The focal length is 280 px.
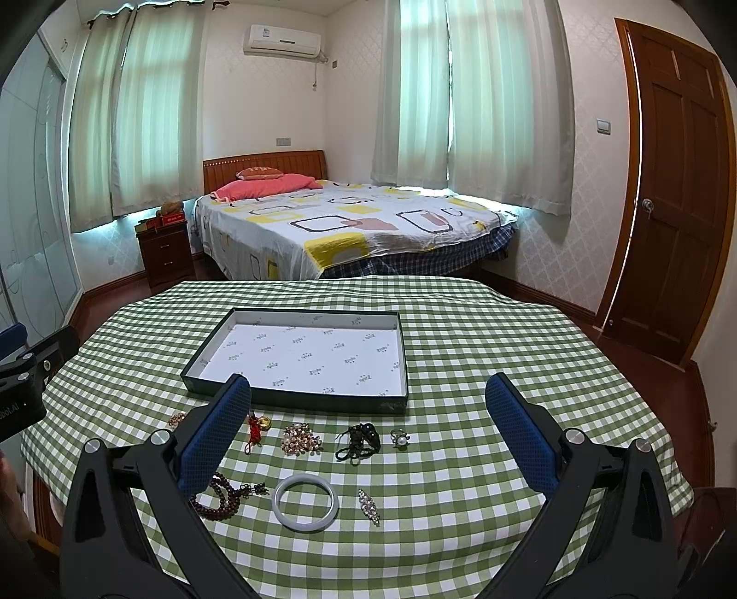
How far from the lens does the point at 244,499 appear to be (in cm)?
22.6

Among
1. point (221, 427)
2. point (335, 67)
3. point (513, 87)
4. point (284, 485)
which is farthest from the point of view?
point (335, 67)

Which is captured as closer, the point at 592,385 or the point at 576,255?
the point at 592,385

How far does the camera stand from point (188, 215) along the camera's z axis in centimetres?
211.8

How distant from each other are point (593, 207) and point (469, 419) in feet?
5.34

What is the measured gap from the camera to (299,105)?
2.52 metres

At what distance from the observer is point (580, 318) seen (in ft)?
4.82

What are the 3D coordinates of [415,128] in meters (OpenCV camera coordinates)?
(0.352, -1.280, 1.871)

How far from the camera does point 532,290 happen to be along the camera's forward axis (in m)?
1.69

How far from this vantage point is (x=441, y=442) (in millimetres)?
310

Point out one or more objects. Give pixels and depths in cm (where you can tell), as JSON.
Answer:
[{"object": "pearl ring", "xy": [400, 438]}, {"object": "crystal clip", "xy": [370, 506], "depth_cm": 23.4}, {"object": "beaded brooch", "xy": [300, 440], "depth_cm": 30.4}, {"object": "shallow dark-green box", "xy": [295, 397], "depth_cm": 34.2}, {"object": "white bangle", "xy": [307, 503]}, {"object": "table", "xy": [507, 350], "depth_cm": 47.0}]

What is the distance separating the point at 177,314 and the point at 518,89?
2030 millimetres

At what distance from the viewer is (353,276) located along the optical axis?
920 millimetres

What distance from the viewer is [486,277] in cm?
193.6

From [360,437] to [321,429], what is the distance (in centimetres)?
5.4

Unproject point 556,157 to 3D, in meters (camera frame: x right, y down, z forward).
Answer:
(1.075, -0.801, 1.219)

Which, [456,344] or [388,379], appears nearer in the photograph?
[388,379]

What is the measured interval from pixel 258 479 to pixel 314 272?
0.61 meters
